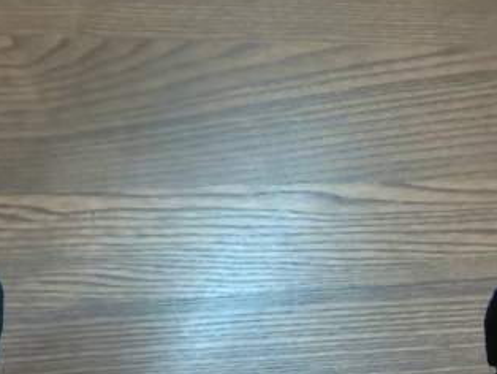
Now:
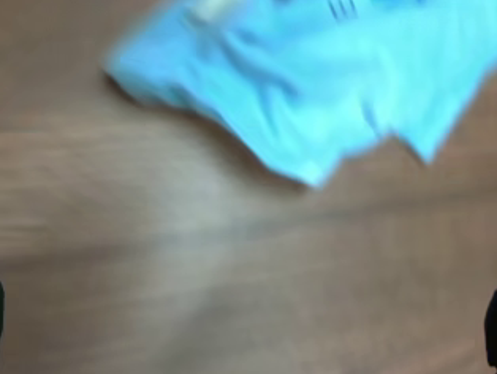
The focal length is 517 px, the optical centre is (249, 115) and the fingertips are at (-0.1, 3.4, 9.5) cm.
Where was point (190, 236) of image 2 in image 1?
[252, 297]
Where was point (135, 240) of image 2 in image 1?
[204, 295]
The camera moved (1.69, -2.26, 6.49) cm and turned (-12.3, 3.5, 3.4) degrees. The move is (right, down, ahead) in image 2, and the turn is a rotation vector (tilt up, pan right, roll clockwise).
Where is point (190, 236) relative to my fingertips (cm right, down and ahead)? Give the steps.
Same point in image 1: (252, 297)
Lens distortion: small
Corrected for the turn = (252, 297) rotated by (12.3, -3.5, -3.4) degrees = (228, 180)
Parallax in y = 180 − 236 = -56 px
Pixels from centre = 180 − 115 = 65 px
Depth = (focal length × move down − pixels from centre × move ahead) / parallax = (517 × (-2.26) − 65 × 6.49) / (-56) = (-1168.42 − 421.85) / (-56) = -1590.27 / (-56) = 28.4 cm
Right of the camera = (x − centre x) × depth / focal length = (190 − 249) × 28.4 / 517 = -3.2 cm
Down from the camera = (y − centre y) × depth / focal length = (236 − 115) × 28.4 / 517 = 6.6 cm
Offset = (right, down, depth) − fingertips = (-3.2, 6.6, 28.4) − (-0.1, 3.4, 9.5) = (-3.1, 3.2, 18.9) cm
Between the fingers? no
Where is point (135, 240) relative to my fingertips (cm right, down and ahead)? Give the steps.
Same point in image 1: (204, 295)
Lens distortion: small
Corrected for the turn = (204, 295) rotated by (12.3, -3.5, -3.4) degrees = (182, 181)
Parallax in y = 181 − 240 = -59 px
Pixels from centre = 181 − 115 = 66 px
Depth = (focal length × move down − pixels from centre × move ahead) / parallax = (517 × (-2.26) − 66 × 6.49) / (-59) = (-1168.42 − 428.34) / (-59) = -1596.76 / (-59) = 27.1 cm
Right of the camera = (x − centre x) × depth / focal length = (135 − 249) × 27.1 / 517 = -6.0 cm
Down from the camera = (y − centre y) × depth / focal length = (240 − 115) × 27.1 / 517 = 6.6 cm
Offset = (right, down, depth) − fingertips = (-6.0, 6.6, 27.1) − (-0.1, 3.4, 9.5) = (-5.9, 3.2, 17.6) cm
Between the fingers? no
